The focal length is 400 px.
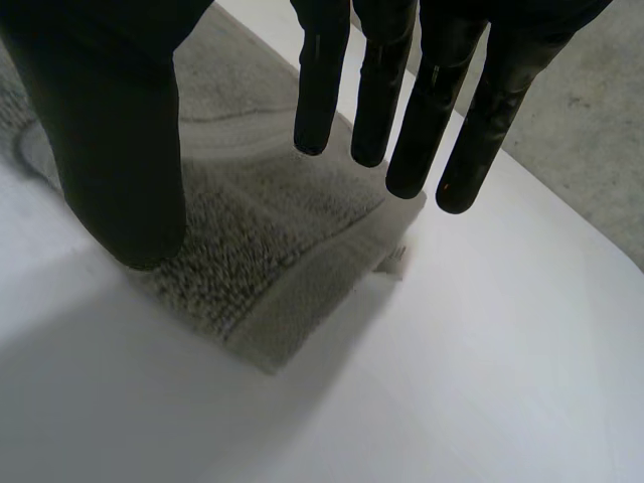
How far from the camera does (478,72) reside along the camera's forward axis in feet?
1.882

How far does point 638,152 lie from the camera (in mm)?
518

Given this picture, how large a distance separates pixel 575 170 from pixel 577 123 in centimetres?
6.6

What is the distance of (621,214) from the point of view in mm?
552

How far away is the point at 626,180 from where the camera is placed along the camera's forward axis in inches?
21.06

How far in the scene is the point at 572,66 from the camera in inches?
20.47

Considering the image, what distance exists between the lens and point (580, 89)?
0.524 meters

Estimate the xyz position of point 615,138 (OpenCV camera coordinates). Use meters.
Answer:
(0.397, -0.134, 0.524)

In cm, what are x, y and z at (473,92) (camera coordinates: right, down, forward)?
(23.0, -21.7, 58.6)

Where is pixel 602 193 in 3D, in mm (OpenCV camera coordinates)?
(400, -63, 554)

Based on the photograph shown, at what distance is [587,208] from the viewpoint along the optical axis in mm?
570

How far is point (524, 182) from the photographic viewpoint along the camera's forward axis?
21.25 inches

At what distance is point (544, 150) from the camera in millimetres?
569
